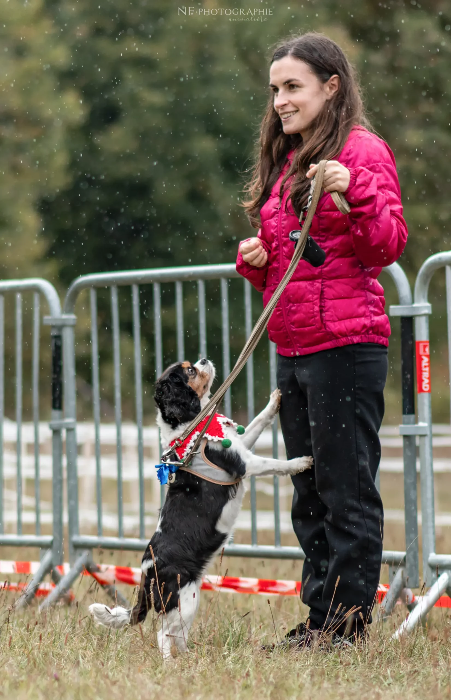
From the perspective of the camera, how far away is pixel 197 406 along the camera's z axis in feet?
30.3

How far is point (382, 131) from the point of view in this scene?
43750mm

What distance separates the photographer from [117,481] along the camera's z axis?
1139 cm

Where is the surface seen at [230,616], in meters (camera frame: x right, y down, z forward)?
(0.02, 1.36, 9.16)

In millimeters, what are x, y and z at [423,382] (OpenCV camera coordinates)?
(1053, 172, 9531)

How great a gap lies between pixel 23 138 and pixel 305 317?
1357 inches

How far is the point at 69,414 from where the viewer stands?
11937 mm

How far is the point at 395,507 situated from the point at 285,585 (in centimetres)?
1557

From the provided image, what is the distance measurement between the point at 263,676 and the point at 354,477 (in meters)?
1.42

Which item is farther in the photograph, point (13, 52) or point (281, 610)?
point (13, 52)

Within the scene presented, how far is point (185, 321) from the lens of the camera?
42.6m

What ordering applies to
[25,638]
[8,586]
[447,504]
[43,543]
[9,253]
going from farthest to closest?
1. [9,253]
2. [447,504]
3. [43,543]
4. [8,586]
5. [25,638]

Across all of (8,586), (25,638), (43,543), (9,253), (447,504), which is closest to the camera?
(25,638)

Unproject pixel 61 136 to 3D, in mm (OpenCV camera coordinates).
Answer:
(-3892, -5056, 42500)

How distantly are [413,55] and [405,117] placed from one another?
1.76 m

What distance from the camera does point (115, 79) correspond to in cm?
4606

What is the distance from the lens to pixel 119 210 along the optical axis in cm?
4594

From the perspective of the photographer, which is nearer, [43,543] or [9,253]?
[43,543]

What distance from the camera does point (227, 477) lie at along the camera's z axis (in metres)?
8.66

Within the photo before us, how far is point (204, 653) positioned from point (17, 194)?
113 ft

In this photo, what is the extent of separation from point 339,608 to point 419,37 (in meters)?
35.7

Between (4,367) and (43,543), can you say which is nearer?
(43,543)

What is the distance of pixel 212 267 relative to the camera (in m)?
10.8
